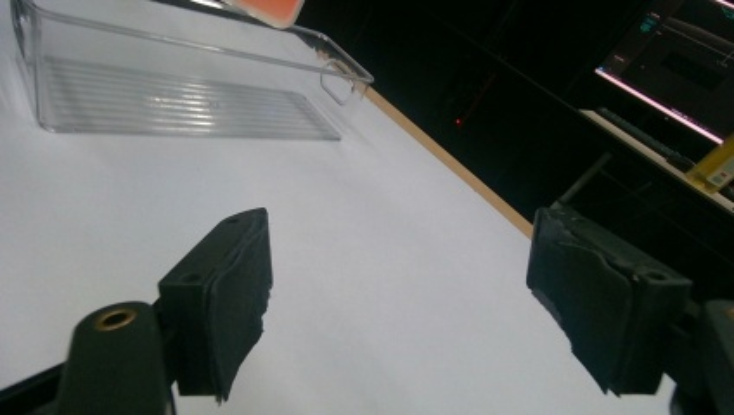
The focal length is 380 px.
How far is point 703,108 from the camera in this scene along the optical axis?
126.4cm

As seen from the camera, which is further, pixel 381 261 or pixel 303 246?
pixel 381 261

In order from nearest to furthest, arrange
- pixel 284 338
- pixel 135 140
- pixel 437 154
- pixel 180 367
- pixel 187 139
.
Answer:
pixel 180 367 → pixel 284 338 → pixel 135 140 → pixel 187 139 → pixel 437 154

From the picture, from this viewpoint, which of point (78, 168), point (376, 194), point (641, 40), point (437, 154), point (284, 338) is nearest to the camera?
point (284, 338)

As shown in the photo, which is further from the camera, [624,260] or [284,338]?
[284,338]

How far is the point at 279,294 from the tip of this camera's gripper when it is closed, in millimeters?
130

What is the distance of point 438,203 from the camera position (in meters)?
0.40

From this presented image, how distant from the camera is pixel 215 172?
0.27 metres

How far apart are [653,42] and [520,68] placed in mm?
530

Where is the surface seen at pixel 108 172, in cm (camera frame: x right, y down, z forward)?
(-15.8, -2.2, 22.9)

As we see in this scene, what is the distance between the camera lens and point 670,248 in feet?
4.87

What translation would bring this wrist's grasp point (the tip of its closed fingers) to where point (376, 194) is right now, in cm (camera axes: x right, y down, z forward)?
(0.1, -1.9, 24.2)

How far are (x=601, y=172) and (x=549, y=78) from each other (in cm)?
44.7

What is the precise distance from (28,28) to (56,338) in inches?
6.52

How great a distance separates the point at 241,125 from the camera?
33.7 centimetres

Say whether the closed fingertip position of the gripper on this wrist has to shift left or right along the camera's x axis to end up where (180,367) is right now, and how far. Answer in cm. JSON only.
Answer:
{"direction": "left", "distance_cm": 4.0}

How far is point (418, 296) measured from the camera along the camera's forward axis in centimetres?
27.3

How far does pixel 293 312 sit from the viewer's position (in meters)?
0.21

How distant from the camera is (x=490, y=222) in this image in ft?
1.39

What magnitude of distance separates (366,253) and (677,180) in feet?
3.24

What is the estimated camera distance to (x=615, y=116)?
1.30 meters

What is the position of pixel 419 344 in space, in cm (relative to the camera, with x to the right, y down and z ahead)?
(3.4, 8.8, 23.9)

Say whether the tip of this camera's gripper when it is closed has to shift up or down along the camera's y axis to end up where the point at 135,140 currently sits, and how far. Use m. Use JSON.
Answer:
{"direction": "up", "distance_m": 0.053}

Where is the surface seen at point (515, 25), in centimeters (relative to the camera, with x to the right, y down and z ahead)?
(70.0, -85.9, 176.0)

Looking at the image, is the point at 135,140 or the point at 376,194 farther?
the point at 376,194

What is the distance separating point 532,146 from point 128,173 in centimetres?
162.4

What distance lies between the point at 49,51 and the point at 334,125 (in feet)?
0.84
